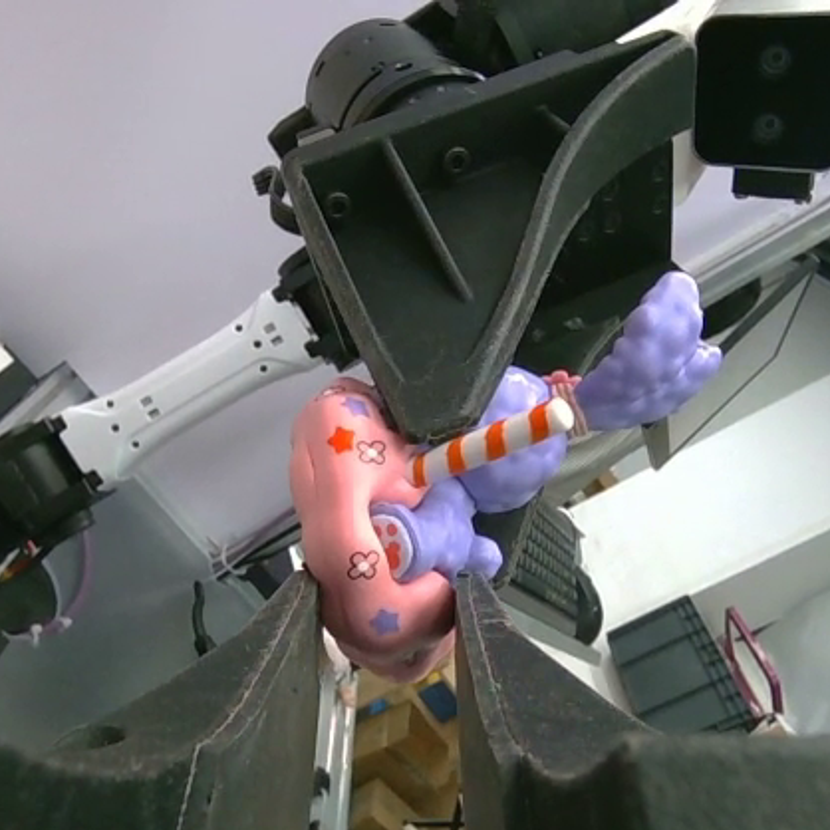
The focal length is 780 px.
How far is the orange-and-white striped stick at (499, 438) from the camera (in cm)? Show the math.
Actual size ~ 3.4 cm
Edge pixels: (410, 474), (573, 410)
Size in pixels = sqrt((573 - 410)**2 + (474 - 410)**2) = 175 px
Distance = focal length * actual size / size in pixels = 780 * 3.4 / 175 = 15.2 cm
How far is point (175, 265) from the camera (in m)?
0.820
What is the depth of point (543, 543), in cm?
90.4
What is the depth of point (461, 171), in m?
0.180
